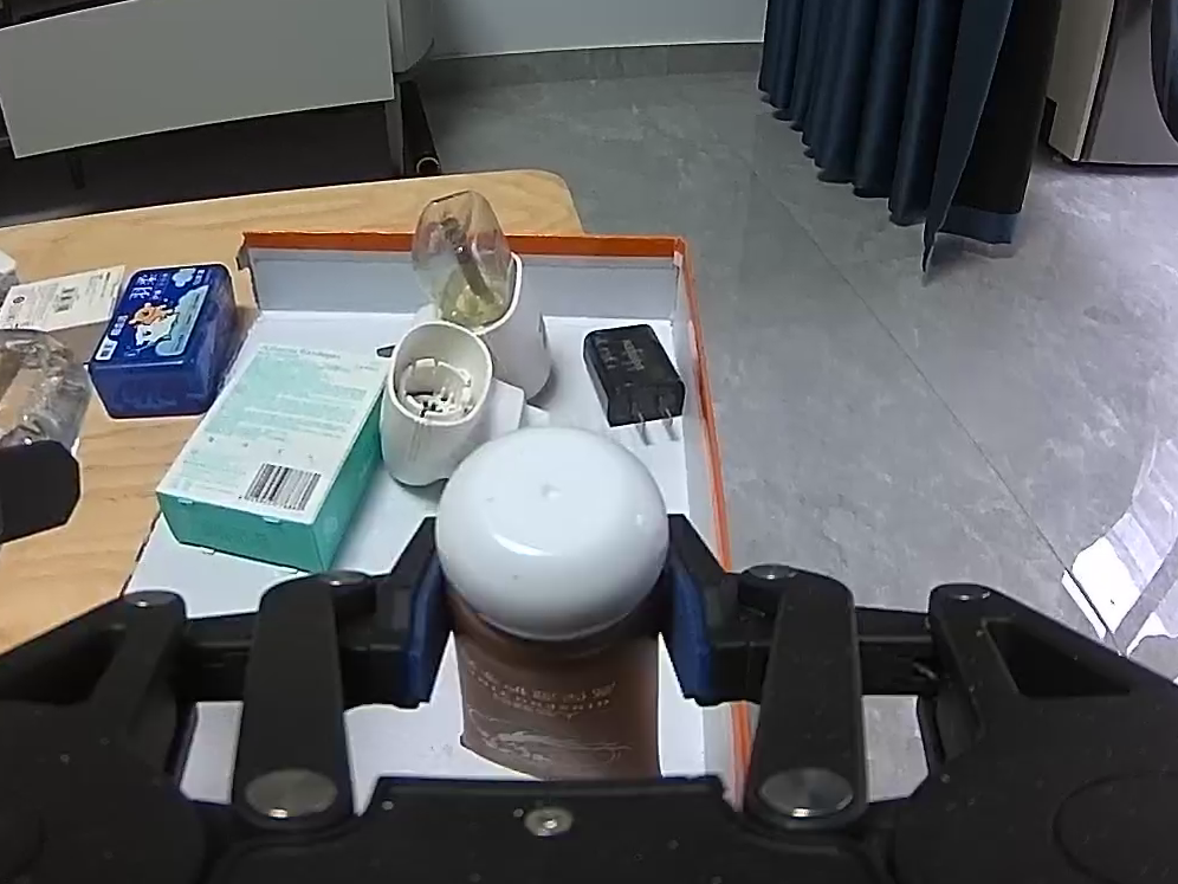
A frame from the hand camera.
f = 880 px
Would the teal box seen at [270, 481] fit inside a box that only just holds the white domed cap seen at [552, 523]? no
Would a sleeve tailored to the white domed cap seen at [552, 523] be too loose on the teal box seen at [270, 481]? no
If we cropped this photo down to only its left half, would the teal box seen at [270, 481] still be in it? yes
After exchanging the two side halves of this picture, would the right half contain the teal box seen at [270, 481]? yes
